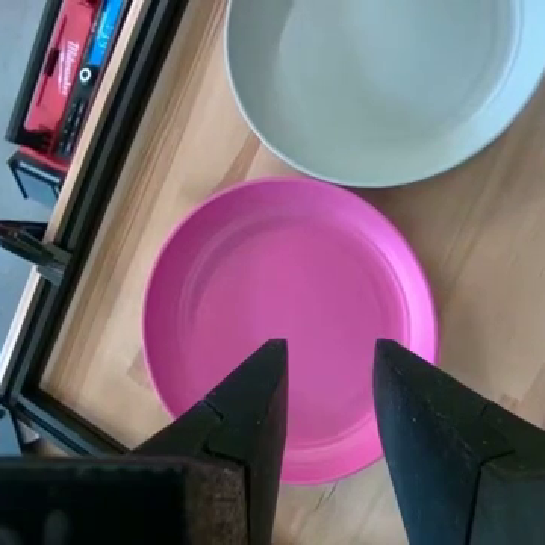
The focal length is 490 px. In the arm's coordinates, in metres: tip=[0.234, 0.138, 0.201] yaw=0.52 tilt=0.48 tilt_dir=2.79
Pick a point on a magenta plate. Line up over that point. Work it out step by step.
Magenta plate: pixel (289, 303)
Going straight down, the gripper lands at: (414, 313)
Error right in the image ≈ -0.083 m
Error up in the image ≈ 0.005 m
Image right, in the arm's axes = (cos(yaw), sin(yaw)) = (cos(0.52), sin(0.52)) = (0.868, 0.497)
Image up, in the arm's axes = (-sin(yaw), cos(yaw)) = (-0.497, 0.868)
Move = error right × image right + error up × image up = -0.083 × (0.868, 0.497) + 0.005 × (-0.497, 0.868) = (-0.075, -0.037) m
New position = tip + move = (0.234, 0.138) + (-0.075, -0.037) = (0.159, 0.101) m
Distance to move = √((-0.075)² + (-0.037)²) = 0.084 m
Already lined up (within 0.02 m)? 0.084 ≥ 0.02, so no
